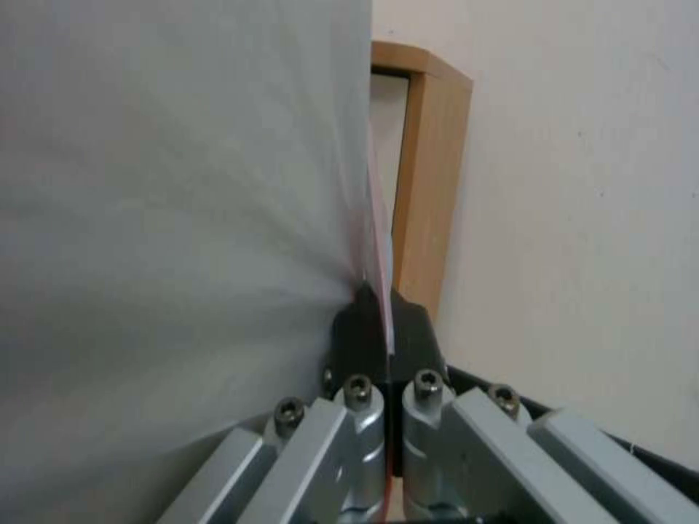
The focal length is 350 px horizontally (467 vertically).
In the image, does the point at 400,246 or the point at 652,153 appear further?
the point at 652,153

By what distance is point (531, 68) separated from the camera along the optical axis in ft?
1.836

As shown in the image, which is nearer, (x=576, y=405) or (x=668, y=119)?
(x=668, y=119)

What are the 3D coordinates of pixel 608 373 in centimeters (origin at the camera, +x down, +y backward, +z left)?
(14.6, -63.0, -46.2)

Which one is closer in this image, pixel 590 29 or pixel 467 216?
pixel 590 29

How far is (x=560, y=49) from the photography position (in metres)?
0.540

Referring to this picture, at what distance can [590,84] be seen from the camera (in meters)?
0.536

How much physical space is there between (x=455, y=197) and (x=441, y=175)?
0.177m

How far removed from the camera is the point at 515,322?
2.203ft

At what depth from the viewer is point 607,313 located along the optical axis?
606mm

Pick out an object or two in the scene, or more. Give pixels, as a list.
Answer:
- garbage bag (175, 204)

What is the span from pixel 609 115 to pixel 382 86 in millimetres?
447

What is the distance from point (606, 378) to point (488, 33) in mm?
499

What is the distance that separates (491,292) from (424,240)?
333 millimetres

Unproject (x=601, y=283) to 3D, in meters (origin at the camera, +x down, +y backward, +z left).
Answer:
(0.024, -0.599, -0.426)

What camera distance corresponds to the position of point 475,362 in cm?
72.4

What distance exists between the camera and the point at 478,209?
64.5 cm

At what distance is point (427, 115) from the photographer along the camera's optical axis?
1.035 feet
